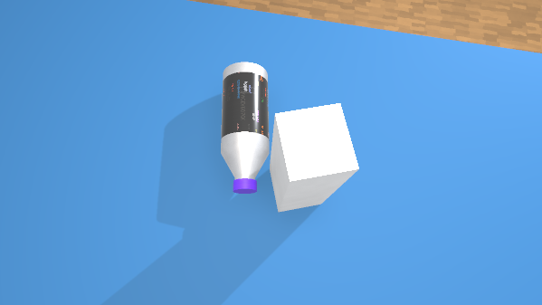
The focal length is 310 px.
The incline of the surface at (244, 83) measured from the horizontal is 1 deg.
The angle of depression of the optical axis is 70 deg.
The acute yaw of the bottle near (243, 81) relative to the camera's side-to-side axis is 89 deg.
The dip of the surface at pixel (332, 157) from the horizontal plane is 0 deg.
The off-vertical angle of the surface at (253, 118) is 67 deg.
